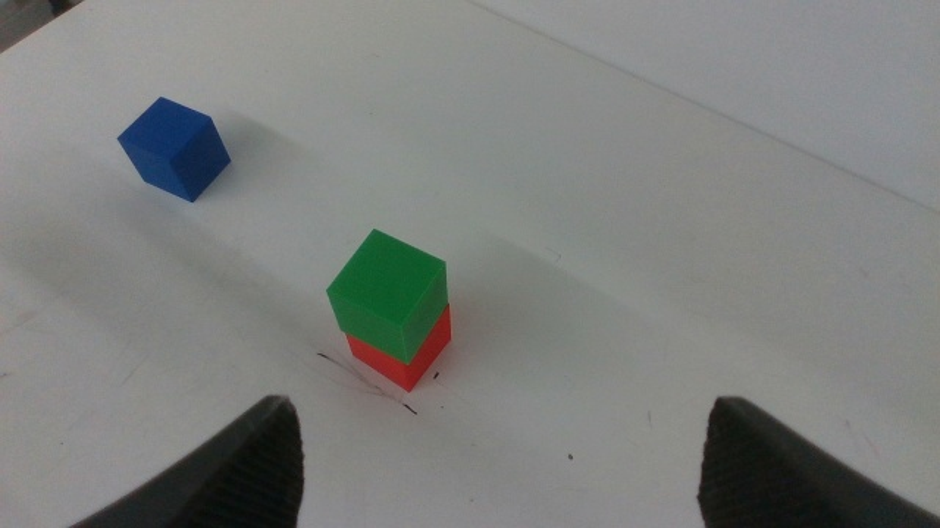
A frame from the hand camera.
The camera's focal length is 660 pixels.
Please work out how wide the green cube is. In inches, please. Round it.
3
